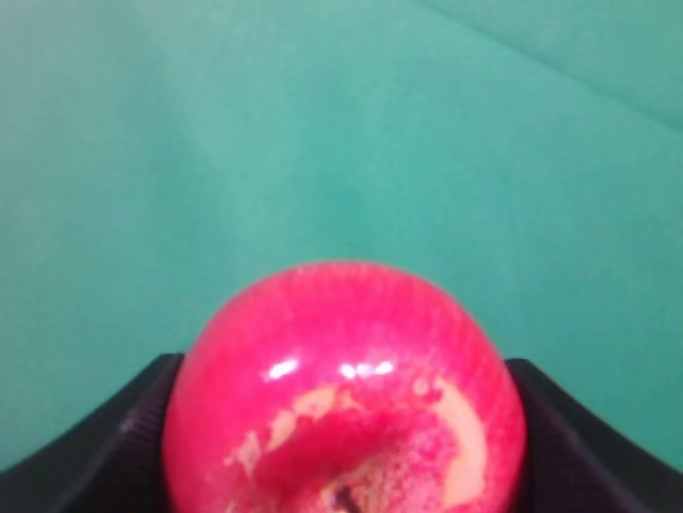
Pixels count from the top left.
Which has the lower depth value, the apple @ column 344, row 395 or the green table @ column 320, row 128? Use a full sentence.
When the apple @ column 344, row 395 and the green table @ column 320, row 128 are compared by distance to the camera, the closer is the apple.

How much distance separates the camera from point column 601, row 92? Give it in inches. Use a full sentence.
From the viewpoint of this photo, point column 601, row 92 is 8.0 in away.

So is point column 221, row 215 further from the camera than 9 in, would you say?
no

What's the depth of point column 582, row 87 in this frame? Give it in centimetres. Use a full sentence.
The distance from the camera to point column 582, row 87 is 20.1 cm.

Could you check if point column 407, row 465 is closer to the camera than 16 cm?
yes

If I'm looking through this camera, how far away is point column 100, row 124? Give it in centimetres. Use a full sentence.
The depth of point column 100, row 124 is 18.3 cm.

